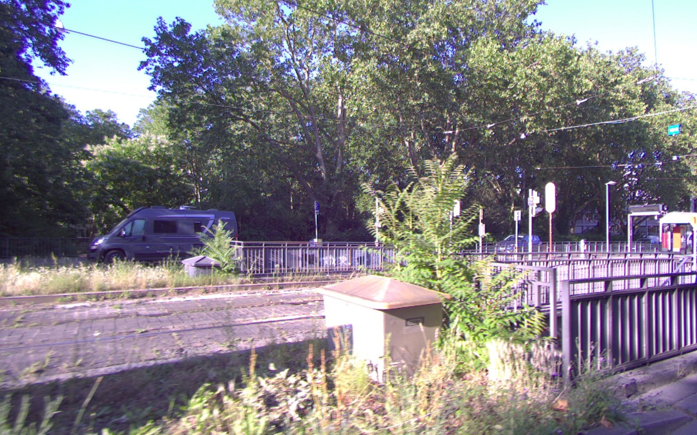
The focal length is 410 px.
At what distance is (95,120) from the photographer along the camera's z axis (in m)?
65.8

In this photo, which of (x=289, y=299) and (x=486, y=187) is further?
(x=486, y=187)

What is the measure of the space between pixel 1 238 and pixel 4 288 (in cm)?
1701

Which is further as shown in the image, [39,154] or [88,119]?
[88,119]

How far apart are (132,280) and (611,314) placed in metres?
9.86

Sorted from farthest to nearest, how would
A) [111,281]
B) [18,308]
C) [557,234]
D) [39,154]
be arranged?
[557,234]
[39,154]
[111,281]
[18,308]

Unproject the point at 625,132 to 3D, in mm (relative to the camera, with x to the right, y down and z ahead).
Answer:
(23498, -6899, 34899)

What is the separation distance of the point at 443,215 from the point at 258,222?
2283 cm

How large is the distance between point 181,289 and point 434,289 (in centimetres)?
766

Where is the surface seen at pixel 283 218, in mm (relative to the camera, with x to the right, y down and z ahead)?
(-4494, 86, 27738)

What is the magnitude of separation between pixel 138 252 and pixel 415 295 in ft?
51.9

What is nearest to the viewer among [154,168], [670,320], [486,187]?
[670,320]

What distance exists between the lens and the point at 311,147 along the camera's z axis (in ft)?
99.8

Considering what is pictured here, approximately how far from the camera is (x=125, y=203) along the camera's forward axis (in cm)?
5444

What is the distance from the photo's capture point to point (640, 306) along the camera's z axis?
4235 millimetres

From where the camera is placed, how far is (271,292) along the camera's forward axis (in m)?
10.0

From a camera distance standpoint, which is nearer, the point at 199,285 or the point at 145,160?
the point at 199,285

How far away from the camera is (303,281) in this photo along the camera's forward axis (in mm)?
11720

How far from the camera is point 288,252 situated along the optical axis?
14.5 metres

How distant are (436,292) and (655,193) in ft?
216

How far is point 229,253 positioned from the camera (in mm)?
12121

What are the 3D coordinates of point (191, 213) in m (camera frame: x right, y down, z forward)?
(-6.96, -0.16, 17.96)

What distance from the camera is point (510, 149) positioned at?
38844 mm
